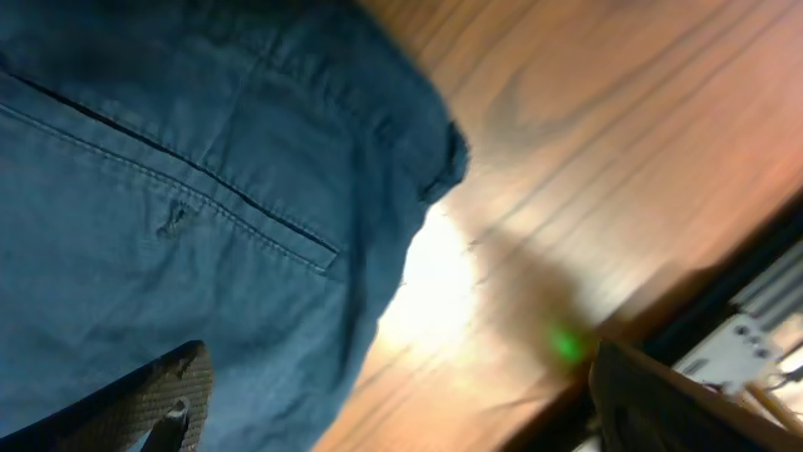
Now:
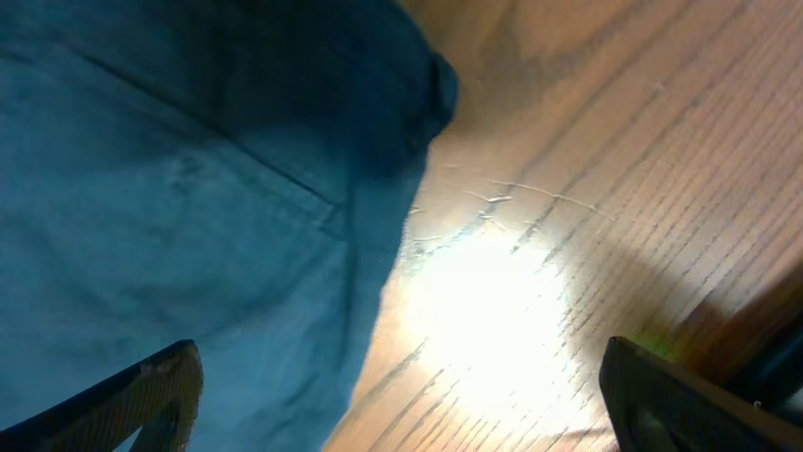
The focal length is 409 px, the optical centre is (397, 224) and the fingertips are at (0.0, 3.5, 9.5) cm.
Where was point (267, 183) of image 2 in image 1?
[271, 233]
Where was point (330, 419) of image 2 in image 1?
[320, 430]
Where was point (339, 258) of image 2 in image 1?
[338, 298]
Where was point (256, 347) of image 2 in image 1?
[249, 380]
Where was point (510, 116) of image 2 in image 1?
[500, 172]
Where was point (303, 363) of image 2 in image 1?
[294, 387]
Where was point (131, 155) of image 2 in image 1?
[110, 200]
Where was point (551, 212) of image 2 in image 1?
[519, 251]
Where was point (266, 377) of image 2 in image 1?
[257, 399]
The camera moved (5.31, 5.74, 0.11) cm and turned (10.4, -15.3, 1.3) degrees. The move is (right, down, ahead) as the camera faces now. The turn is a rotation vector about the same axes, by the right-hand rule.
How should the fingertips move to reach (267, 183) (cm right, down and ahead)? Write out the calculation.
In image 1: (271, 233)
Lens distortion: small
Without the rotation = (271, 233) rotated by (-10.4, 15.3, -1.3) degrees = (384, 308)
Shift in y = 308 - 183 = 125 px
Pixels from centre = 308 - 224 = 84 px
Depth = (focal length * move down - pixels from centre * move ahead) / shift = (409 * 5.74 - 84 * 0.11) / 125 = (2347.66 - 9.24) / 125 = 2338.42 / 125 = 18.7 cm
Right of the camera = (x - centre x) * depth / focal length = (267 - 397) * 18.7 / 409 = -5.9 cm
Down from the camera = (y - centre y) * depth / focal length = (183 - 224) * 18.7 / 409 = -1.9 cm
Offset = (right, down, depth) - fingertips = (-5.9, -1.9, 18.7) - (0.0, 3.5, 9.5) = (-5.9, -5.4, 9.2) cm
Between the fingers? no
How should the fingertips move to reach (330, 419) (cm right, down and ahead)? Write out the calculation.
In image 1: (320, 430)
Lens distortion: small
Without the rotation = (320, 430) rotated by (-10.4, 15.3, -1.3) degrees = (434, 531)
Shift in y = 531 - 419 = 112 px
Pixels from centre = 531 - 224 = 307 px
Depth = (focal length * move down - pixels from centre * move ahead) / shift = (409 * 5.74 - 307 * 0.11) / 112 = (2347.66 - 33.77) / 112 = 2313.89 / 112 = 20.7 cm
Right of the camera = (x - centre x) * depth / focal length = (330 - 397) * 20.7 / 409 = -3.4 cm
Down from the camera = (y - centre y) * depth / focal length = (419 - 224) * 20.7 / 409 = 9.9 cm
Offset = (right, down, depth) - fingertips = (-3.4, 9.9, 20.7) - (0.0, 3.5, 9.5) = (-3.4, 6.4, 11.2) cm
Between the fingers? no
